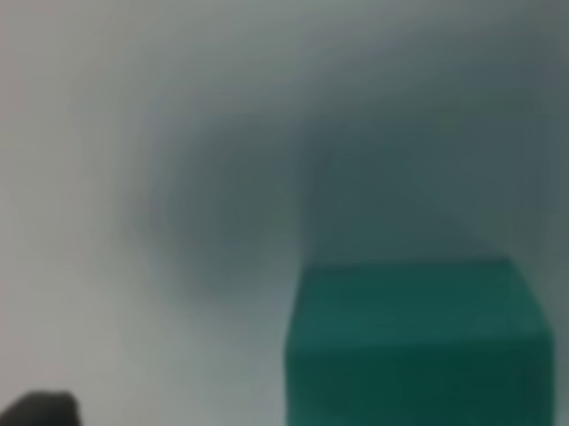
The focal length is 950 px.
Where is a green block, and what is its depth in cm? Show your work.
Position in the image: (420, 364)
Endpoints: (289, 412), (552, 412)
Apparent span = 552 − 289 = 263 px
Actual span ≈ 3.6 cm
Distance = focal length × actual span / apparent span = 950 × 3.6 / 263 = 13.0 cm
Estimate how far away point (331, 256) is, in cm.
16.7
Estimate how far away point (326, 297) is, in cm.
15.4
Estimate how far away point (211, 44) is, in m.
0.161
